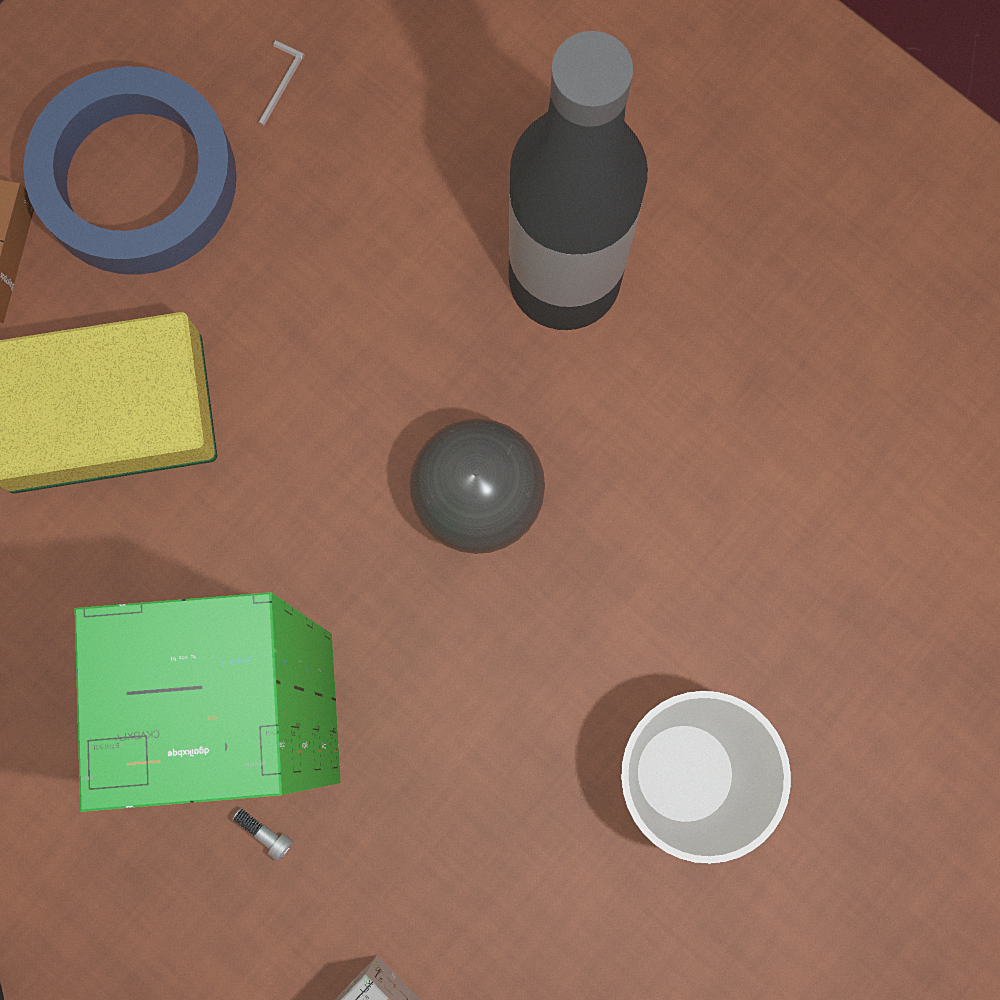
depth to the cup @ column 706, row 777 - 70 centimetres
sensor-to-spot at pixel column 612, row 139 distance - 55 centimetres
closest to lens, the box @ column 203, row 702 or the spot at pixel column 430, row 597 - the box @ column 203, row 702
measured distance the hex key @ column 285, row 80 to the box @ column 203, row 702 - 39 centimetres
spatial distance the spot at pixel column 549, row 327 to the cup @ column 706, row 777 - 24 centimetres
